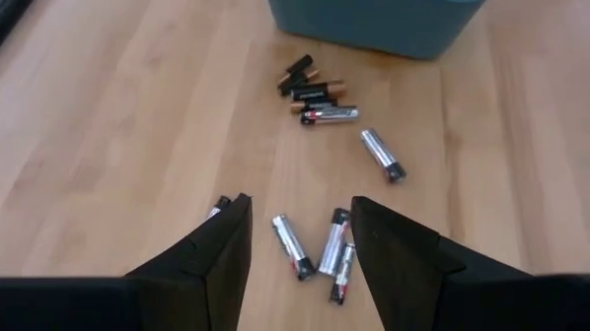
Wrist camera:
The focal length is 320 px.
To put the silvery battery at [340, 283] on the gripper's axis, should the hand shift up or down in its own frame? down
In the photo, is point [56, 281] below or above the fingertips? below
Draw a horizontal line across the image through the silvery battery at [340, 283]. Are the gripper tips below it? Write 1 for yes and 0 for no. 0
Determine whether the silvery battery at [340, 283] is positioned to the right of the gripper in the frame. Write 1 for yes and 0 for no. 1
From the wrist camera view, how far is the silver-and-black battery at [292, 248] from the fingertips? 131mm
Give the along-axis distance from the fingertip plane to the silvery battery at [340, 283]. 81mm
